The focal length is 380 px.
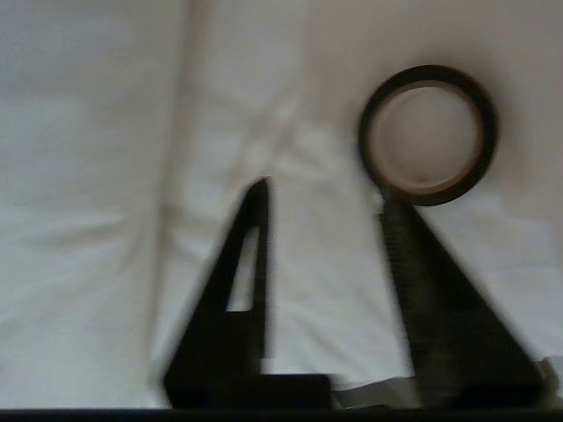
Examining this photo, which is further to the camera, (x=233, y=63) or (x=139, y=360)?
(x=139, y=360)

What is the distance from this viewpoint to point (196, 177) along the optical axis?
227 mm

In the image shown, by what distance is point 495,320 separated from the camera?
2.94 inches

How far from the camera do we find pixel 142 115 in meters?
0.17

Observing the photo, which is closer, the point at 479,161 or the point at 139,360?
the point at 479,161

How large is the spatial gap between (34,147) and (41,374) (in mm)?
161

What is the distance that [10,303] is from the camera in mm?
203

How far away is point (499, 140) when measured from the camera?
0.15 metres

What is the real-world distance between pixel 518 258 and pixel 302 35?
0.458 feet

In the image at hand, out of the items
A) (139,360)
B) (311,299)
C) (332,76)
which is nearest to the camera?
(332,76)

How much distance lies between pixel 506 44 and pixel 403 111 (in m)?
0.04

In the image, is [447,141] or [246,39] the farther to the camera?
[246,39]

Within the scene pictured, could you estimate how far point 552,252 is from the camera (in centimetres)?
15.1

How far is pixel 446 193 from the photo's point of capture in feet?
0.52

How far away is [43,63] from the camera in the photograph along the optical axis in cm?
14.7

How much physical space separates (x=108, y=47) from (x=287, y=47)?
0.257 feet

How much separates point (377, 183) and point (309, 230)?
4.8 cm

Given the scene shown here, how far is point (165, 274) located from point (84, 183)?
0.346ft

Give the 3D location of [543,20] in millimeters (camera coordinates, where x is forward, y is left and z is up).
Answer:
(134, -97, 70)

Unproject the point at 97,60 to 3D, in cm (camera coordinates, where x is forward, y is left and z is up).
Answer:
(14.9, 7.2, 5.8)

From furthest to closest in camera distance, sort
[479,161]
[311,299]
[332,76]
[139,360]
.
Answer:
[139,360] > [311,299] > [332,76] > [479,161]

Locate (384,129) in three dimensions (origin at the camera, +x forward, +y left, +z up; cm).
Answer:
(16.7, -4.6, 3.6)

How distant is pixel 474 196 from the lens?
15.9cm
